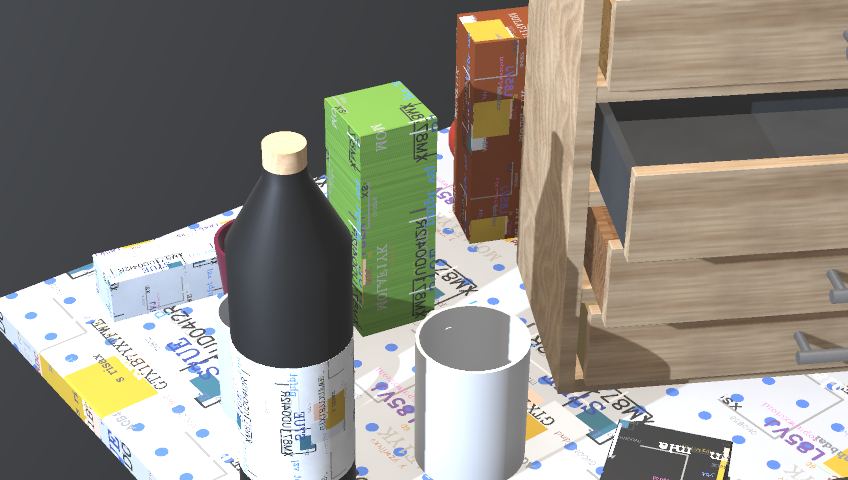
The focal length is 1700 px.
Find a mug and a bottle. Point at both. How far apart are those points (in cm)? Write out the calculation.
Mug: pixel (471, 404), depth ≈ 126.0 cm
Bottle: pixel (291, 324), depth ≈ 115.8 cm
Difference in the image plane ≈ 14.1 cm
Depth difference = 126.0 − 115.8 = 10.2 cm
Distance = √(difference in the image plane² + depth difference²) = √(14.1² + 10.2²) = 17.4 cm
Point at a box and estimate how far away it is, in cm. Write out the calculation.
Position in the image: (385, 200)
Edges: (380, 85), (386, 329)
Size in pixels = √((386 − 380)² + (329 − 85)²) = 244 px
Real size ≈ 21.4 cm
Distance from the camera = focal length × real size / size in pixels = 1700 × 21.4 / 244 = 149.1 cm
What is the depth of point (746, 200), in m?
1.198
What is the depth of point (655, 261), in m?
1.273
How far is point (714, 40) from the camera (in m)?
1.223
